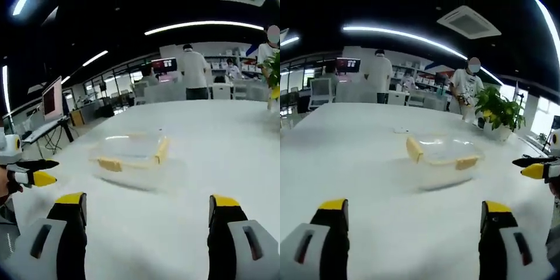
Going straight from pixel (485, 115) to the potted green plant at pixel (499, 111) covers 11 cm.
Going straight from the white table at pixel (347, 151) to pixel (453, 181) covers 27 cm.
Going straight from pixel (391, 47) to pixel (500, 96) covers 529 cm.
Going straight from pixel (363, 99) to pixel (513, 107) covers 129 cm.
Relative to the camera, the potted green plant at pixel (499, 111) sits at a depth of 61 cm.
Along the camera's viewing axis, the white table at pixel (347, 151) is 28 cm out.
